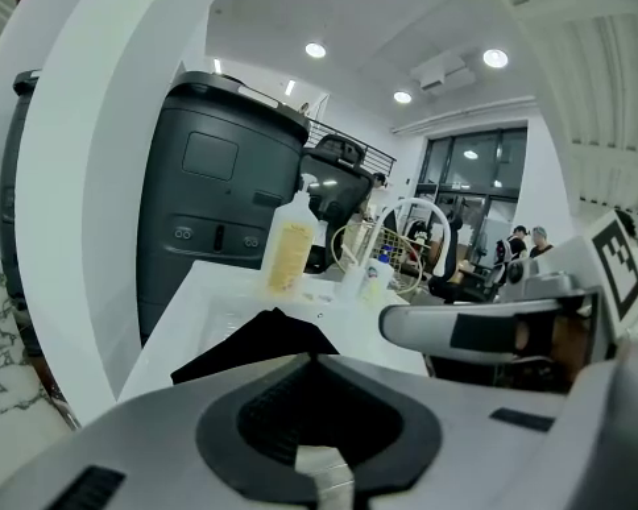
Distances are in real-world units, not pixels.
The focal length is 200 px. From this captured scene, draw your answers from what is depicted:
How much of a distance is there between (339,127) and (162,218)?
6725mm

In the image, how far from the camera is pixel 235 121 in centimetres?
53.4

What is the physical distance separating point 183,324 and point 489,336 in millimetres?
366

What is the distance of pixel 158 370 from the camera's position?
0.576ft

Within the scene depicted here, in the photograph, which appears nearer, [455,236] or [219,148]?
[219,148]

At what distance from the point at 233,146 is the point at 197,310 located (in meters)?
0.508

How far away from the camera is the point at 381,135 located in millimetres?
6278

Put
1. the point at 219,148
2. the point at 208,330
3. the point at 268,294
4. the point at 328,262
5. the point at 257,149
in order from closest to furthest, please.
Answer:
1. the point at 208,330
2. the point at 268,294
3. the point at 219,148
4. the point at 257,149
5. the point at 328,262

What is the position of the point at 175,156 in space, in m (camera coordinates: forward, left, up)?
(0.482, 0.428, 0.300)

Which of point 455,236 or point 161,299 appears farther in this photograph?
point 455,236

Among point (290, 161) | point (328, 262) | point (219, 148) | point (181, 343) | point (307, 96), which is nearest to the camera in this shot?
point (181, 343)

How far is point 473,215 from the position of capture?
454.1 centimetres

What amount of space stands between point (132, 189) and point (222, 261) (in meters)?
0.362

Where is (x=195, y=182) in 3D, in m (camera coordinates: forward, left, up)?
(0.530, 0.376, 0.225)

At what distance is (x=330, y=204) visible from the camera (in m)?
1.222

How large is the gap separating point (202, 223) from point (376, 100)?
7.137m

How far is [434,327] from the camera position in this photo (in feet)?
0.318

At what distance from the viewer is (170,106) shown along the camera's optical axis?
43.3 cm

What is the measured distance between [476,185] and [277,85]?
249.21 inches

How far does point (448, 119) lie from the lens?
4.649m

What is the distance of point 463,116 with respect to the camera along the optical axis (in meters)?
4.209

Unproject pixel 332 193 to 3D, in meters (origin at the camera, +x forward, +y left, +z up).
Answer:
(1.183, -0.086, 0.379)

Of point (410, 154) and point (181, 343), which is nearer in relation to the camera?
point (181, 343)
